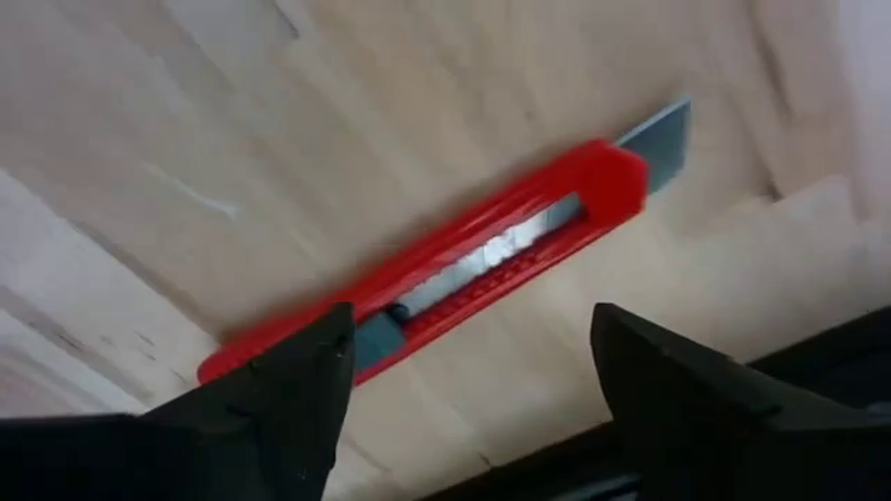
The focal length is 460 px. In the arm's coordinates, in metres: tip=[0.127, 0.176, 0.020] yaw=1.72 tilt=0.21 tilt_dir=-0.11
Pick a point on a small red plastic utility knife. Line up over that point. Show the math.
Small red plastic utility knife: at (446, 279)
Going straight down, the gripper lands at: (483, 256)
Gap right in the image: about -0.010 m
Gap up in the image: about -0.009 m
Image right, in the arm's axes = (cos(yaw), sin(yaw)) = (cos(1.72), sin(1.72)) = (-0.149, 0.989)
Image up, in the arm's axes = (-sin(yaw), cos(yaw)) = (-0.989, -0.149)
Move = gap right * image right + gap up * image up = -0.010 * (-0.149, 0.989) + (-0.009) * (-0.989, -0.149) = (0.010, -0.009) m
Target = tip + move = (0.127, 0.176) + (0.010, -0.009) = (0.137, 0.167) m
Length of the move = sqrt(0.010^2 + (-0.009)^2) = 0.013 m
Lined up already (within 0.02 m)? 0.013 < 0.02, so yes
